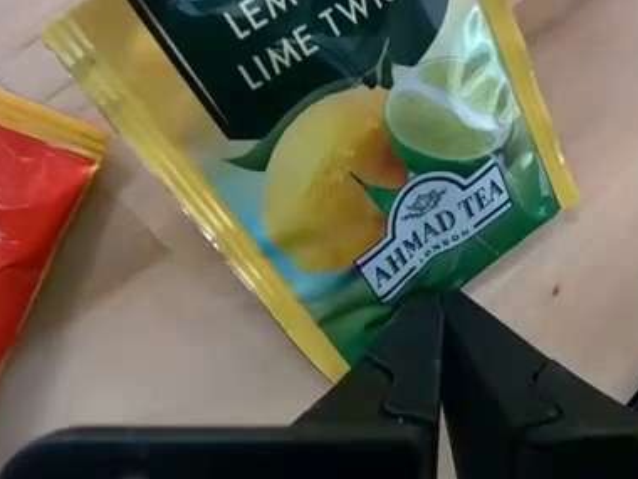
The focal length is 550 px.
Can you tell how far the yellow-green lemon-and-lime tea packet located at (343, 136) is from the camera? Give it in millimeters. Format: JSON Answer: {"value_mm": 78}
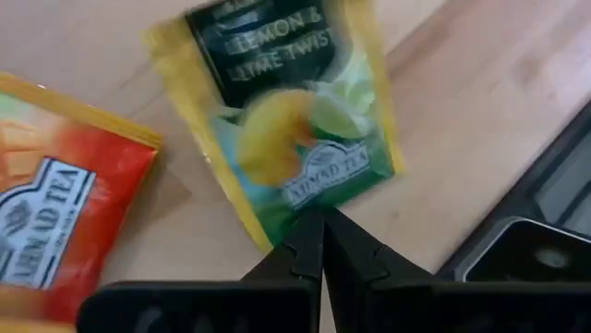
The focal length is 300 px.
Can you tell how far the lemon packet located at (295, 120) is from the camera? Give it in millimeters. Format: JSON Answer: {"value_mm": 93}
